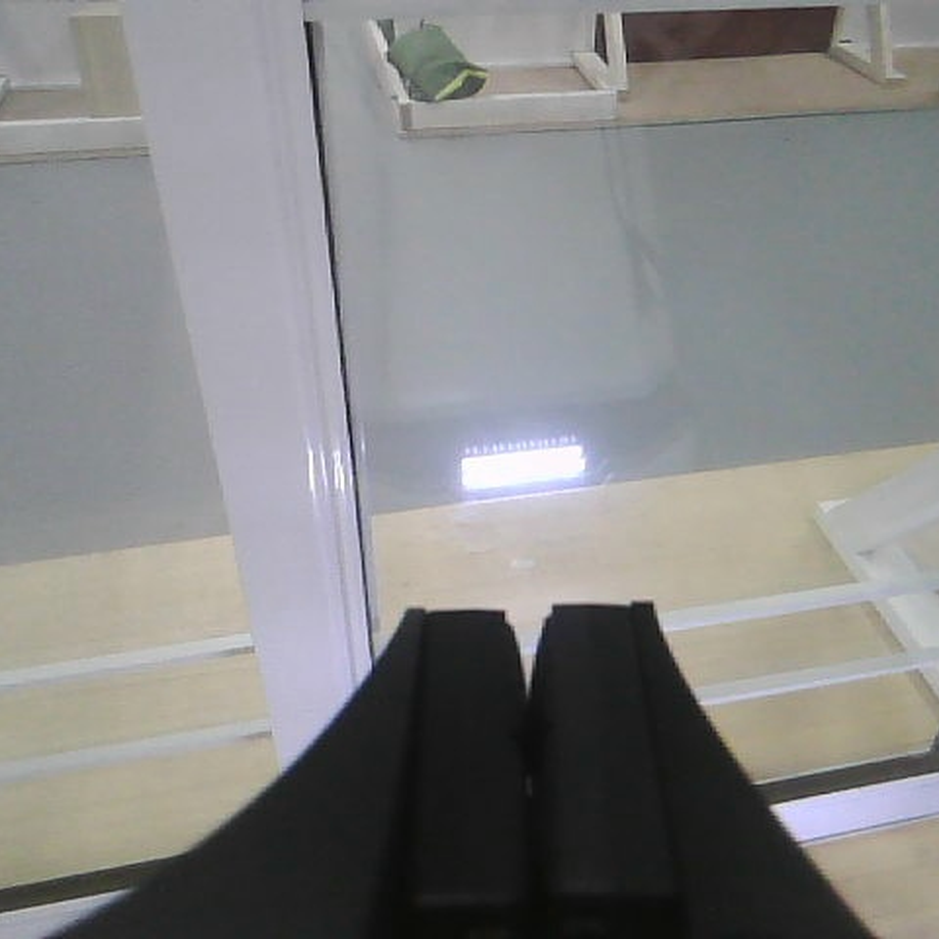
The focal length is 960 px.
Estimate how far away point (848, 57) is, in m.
0.531
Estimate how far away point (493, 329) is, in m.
0.593
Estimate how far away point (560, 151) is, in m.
0.532
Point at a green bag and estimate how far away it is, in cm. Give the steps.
Position in the image: (435, 59)
Opposite edges: (398, 37), (464, 98)
Size in pixels = √((464 − 398)² + (98 − 37)²) = 90 px
Real size ≈ 4.4 cm
Distance from the camera = focal length × real size ÷ size in pixels = 960 × 4.4 ÷ 90 = 46.9 cm
